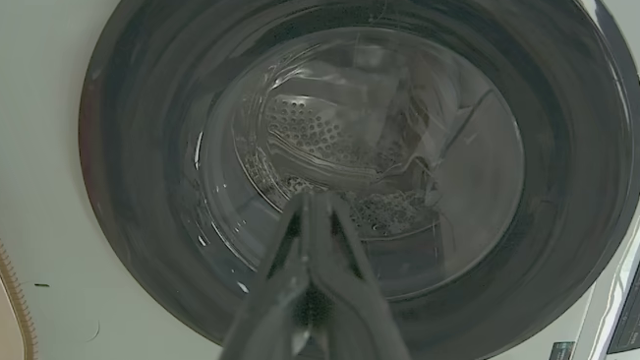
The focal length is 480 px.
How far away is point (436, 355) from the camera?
51.7 cm

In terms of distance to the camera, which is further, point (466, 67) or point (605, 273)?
point (605, 273)

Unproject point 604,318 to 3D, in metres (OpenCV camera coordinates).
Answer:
(0.330, 0.160, 0.551)

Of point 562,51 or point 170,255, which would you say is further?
point 170,255

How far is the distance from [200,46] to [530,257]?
34.7 centimetres

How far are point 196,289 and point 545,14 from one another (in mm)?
403

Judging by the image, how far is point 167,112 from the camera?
40.4 cm

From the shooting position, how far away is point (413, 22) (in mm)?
368

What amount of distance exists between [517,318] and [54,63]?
1.626 ft

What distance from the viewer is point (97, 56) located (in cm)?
37.4

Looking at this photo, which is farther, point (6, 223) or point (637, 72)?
point (6, 223)

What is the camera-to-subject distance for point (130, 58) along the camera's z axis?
37.3 cm

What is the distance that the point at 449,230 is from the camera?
48.3 cm

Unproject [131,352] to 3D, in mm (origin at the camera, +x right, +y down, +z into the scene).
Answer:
(-234, 215, 579)

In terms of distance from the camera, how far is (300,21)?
0.377 meters

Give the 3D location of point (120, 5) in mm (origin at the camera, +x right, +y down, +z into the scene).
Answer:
(-152, -134, 361)

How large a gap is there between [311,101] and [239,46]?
0.089 metres

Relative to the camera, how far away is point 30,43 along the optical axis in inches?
15.68

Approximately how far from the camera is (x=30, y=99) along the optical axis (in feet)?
1.384

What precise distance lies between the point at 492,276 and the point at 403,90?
0.673ft

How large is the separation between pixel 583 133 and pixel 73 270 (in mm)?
516
